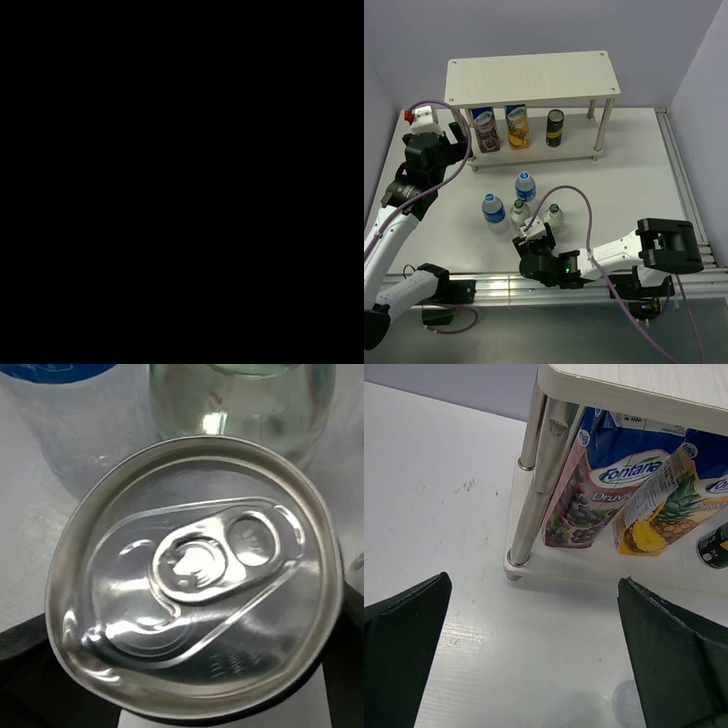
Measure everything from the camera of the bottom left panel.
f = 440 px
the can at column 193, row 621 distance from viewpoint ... 8.6 cm
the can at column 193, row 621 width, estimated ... 6.1 cm
